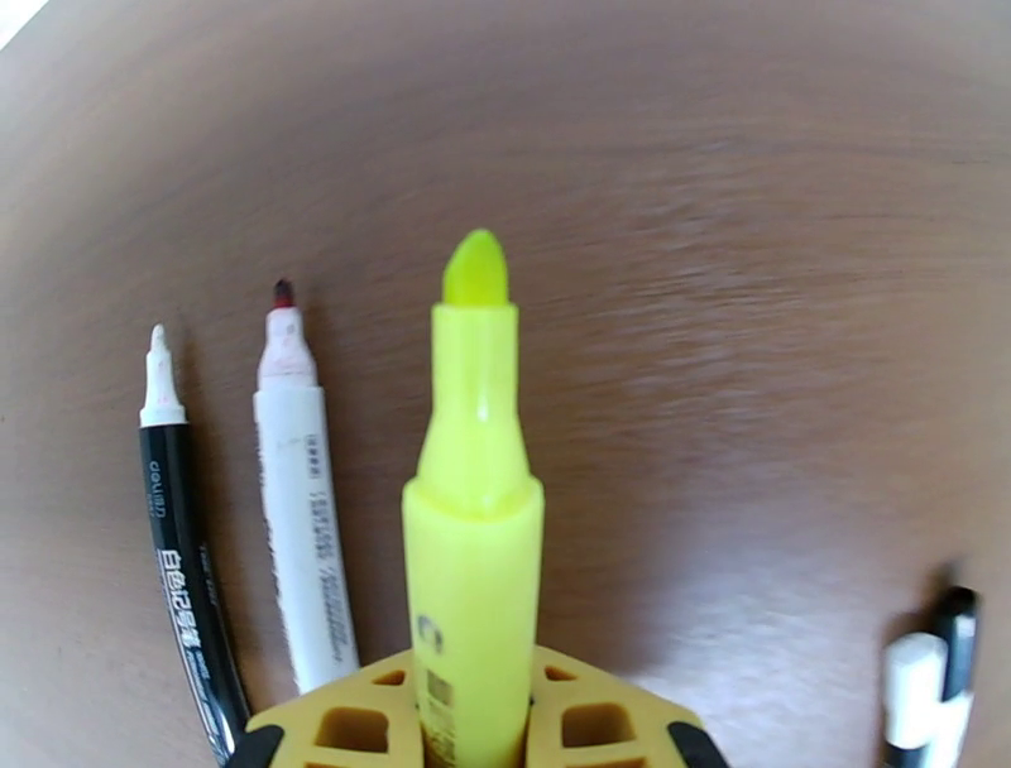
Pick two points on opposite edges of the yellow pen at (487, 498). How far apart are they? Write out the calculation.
Actual span ≈ 1.4 cm
Edges: (403, 498), (542, 498)
Span in the image = 542 - 403 = 139 px
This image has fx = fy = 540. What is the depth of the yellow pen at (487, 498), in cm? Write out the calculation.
Distance from the camera = focal length · actual span / span in the image = 540 · 1.4 / 139 = 5.4 cm
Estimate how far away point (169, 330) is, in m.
0.13
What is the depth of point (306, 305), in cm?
12.1
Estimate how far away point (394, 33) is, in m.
0.12
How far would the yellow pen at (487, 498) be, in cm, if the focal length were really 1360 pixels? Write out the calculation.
Distance from the camera = focal length · actual span / span in the image = 1360 · 1.4 / 139 = 13.7 cm
